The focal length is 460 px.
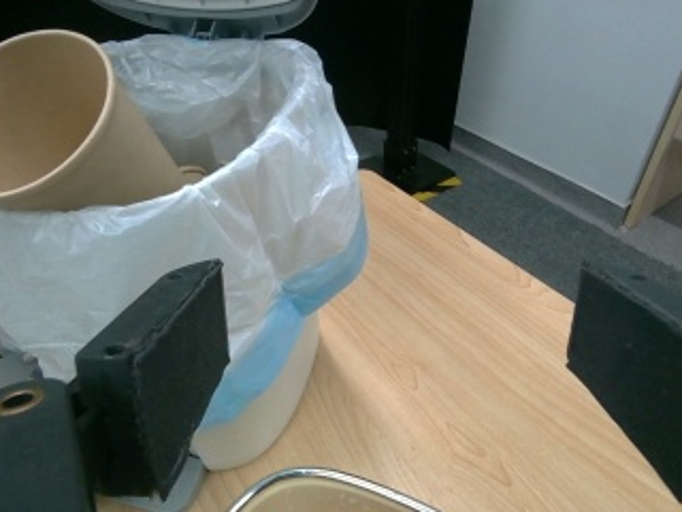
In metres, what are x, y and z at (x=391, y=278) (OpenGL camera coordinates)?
(0.053, -0.024, -0.487)

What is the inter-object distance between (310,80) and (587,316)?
222 millimetres

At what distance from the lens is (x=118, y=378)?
64mm

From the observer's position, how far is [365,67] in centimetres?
153.2

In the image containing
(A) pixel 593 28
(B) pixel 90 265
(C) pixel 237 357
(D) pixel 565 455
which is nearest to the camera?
(B) pixel 90 265

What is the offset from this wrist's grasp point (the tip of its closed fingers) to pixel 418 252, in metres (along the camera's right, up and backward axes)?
(0.074, 0.010, -0.401)

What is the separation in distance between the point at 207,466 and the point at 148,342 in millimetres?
306

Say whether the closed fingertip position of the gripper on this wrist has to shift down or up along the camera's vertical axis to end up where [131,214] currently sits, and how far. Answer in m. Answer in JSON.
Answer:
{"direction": "up", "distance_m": 0.022}

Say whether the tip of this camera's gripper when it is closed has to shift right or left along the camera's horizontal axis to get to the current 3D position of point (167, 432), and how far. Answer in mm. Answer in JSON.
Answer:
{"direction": "left", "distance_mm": 40}

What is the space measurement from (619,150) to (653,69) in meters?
0.246

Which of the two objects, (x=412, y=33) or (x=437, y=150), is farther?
(x=437, y=150)

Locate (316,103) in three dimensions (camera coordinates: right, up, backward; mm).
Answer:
(-13, 84, -256)

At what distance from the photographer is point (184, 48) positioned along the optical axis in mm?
318

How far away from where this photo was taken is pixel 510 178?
5.587ft

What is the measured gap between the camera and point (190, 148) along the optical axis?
1.104ft

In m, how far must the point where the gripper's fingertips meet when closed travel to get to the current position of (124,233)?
0.113

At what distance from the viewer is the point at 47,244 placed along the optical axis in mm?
176

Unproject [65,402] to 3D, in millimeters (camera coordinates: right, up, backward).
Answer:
(-36, -19, -62)

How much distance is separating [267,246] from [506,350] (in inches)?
10.59

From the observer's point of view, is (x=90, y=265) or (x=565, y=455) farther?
(x=565, y=455)

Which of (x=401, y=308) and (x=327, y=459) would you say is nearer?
(x=327, y=459)

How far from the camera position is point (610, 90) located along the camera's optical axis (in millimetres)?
1310

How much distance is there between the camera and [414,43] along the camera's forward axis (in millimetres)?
1426

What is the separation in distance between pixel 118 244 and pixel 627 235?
5.238 ft

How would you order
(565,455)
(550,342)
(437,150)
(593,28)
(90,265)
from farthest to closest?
(437,150) → (593,28) → (550,342) → (565,455) → (90,265)

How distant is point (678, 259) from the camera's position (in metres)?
1.329

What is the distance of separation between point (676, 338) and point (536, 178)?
5.681 ft
